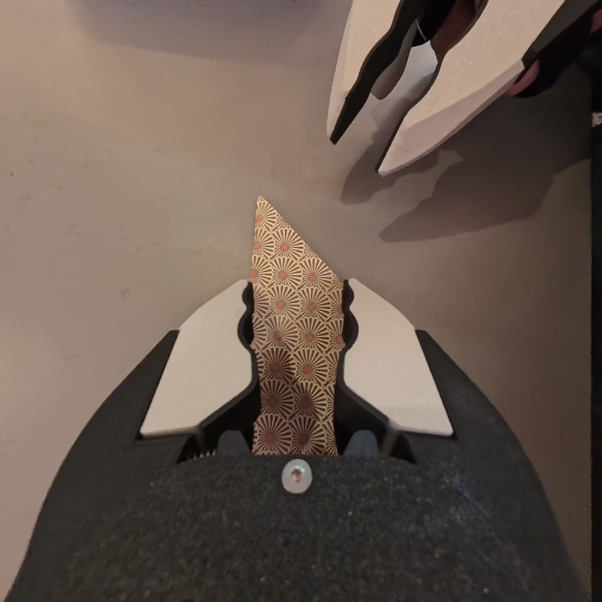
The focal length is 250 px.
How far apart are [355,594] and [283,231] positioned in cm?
15.3

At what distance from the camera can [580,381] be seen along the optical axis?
0.142m

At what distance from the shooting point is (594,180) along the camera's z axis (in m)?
0.169

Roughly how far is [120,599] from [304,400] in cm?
10.9

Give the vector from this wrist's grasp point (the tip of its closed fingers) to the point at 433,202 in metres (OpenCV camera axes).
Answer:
(0.088, -0.054, 0.022)

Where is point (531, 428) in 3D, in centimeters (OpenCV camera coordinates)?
(12.6, 6.9, 13.8)

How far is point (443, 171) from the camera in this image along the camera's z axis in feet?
0.555

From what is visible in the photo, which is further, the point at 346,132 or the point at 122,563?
the point at 346,132

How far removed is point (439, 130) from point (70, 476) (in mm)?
160

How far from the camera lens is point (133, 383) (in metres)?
0.072

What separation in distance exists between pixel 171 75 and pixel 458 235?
0.767ft

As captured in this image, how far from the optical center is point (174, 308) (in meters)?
0.152

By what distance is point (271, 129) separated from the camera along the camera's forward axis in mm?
177

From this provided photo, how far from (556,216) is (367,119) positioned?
13.9cm

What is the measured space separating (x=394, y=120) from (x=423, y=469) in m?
0.209

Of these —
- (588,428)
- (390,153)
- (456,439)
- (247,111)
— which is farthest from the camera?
(247,111)

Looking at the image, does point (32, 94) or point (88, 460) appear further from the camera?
point (32, 94)

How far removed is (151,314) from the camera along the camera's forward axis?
0.151 metres

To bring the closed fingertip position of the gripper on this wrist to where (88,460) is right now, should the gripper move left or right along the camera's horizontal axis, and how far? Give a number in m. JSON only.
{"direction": "left", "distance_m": 0.045}

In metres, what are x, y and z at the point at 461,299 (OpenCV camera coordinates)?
(0.097, -0.001, 0.152)

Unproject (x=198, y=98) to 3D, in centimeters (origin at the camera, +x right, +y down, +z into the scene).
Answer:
(-7.3, -14.5, 18.2)

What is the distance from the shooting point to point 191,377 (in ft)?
0.242

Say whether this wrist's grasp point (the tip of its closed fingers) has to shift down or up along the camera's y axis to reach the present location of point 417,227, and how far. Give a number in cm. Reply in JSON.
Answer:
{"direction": "up", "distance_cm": 3.7}

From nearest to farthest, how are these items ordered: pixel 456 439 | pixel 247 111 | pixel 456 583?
1. pixel 456 583
2. pixel 456 439
3. pixel 247 111

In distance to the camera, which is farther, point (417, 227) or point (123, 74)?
point (123, 74)

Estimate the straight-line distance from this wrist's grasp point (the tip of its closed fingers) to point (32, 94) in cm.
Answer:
24.2

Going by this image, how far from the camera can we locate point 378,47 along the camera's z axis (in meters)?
0.107
